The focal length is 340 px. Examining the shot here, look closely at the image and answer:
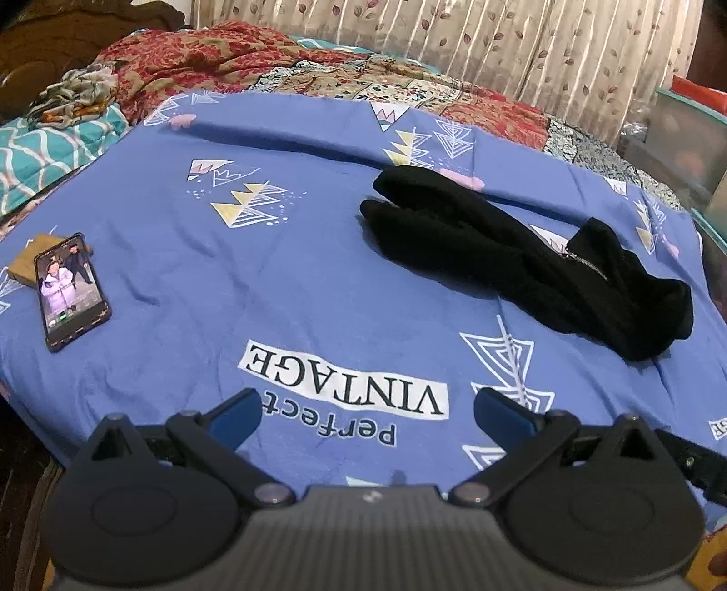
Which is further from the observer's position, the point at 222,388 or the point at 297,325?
the point at 297,325

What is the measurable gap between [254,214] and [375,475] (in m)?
0.314

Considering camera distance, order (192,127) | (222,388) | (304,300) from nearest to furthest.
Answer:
1. (222,388)
2. (304,300)
3. (192,127)

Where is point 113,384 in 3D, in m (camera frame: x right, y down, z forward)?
(-0.194, 0.056, 0.193)

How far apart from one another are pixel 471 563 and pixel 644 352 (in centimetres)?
40.9

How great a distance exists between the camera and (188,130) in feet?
1.798

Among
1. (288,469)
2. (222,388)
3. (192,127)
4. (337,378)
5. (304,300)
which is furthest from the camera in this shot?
(192,127)

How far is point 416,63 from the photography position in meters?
1.014

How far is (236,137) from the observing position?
547 millimetres

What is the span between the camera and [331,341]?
271mm

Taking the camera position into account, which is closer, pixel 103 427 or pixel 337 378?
pixel 103 427

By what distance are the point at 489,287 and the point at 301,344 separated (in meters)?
0.219

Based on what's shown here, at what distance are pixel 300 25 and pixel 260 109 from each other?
82.6 cm

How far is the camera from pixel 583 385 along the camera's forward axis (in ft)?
0.899

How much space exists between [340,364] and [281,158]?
1.385 ft

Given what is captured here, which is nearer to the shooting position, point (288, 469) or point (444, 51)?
point (288, 469)

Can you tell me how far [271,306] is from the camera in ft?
0.926

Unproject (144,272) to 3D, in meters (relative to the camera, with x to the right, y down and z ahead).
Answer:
(-0.222, -0.035, 0.273)

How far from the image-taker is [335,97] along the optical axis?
0.602 meters

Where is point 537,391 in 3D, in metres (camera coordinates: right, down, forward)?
(0.145, 0.072, 0.267)

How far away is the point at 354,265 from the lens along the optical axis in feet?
1.145

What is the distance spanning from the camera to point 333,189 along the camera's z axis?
46.7cm

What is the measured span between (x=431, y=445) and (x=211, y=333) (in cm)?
18.9
